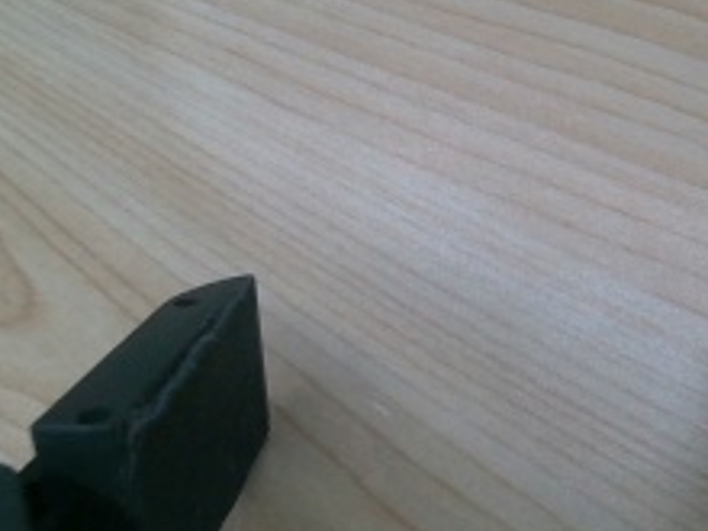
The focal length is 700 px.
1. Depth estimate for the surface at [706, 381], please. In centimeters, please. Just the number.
10.1
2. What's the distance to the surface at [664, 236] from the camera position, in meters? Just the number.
0.114
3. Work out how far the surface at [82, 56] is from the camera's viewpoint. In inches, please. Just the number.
6.0
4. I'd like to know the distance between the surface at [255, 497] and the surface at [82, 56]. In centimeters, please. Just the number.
9.9
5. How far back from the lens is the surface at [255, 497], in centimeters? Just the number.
10.4
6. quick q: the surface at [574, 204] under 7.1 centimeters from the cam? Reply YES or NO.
NO
